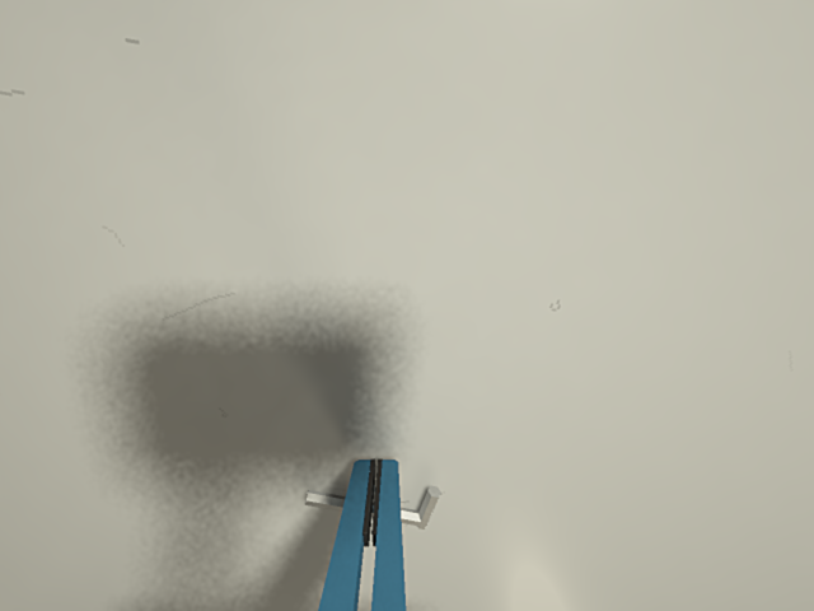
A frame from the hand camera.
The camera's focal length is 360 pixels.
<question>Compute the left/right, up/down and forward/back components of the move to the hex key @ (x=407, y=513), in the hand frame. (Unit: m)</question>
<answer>Right 0.009 metres, down 0.021 metres, back 0.001 metres</answer>
